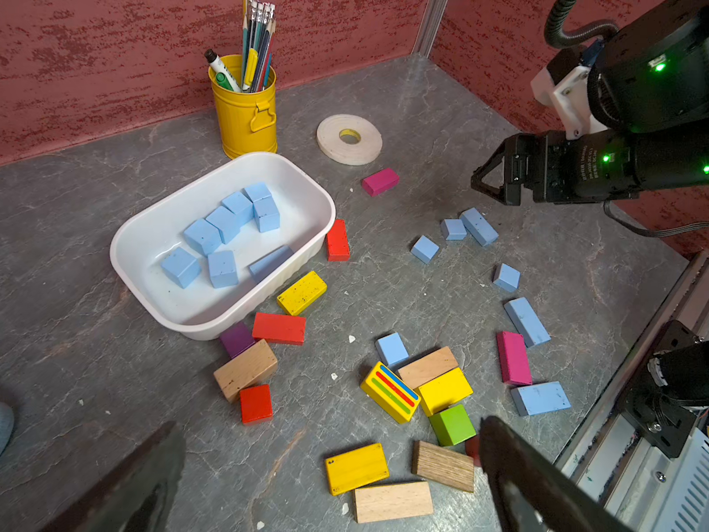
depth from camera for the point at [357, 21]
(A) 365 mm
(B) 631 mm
(B) 631 mm
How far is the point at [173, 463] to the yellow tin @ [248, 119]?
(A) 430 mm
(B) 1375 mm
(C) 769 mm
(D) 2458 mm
(A) 430 mm
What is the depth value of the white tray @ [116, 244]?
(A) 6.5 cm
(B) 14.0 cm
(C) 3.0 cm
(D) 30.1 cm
(D) 30.1 cm
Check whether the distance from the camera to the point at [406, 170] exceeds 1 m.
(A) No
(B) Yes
(A) No
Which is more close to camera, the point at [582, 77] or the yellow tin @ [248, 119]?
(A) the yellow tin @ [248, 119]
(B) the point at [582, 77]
(B) the point at [582, 77]
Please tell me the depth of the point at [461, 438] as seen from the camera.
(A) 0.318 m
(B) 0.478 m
(A) 0.318 m
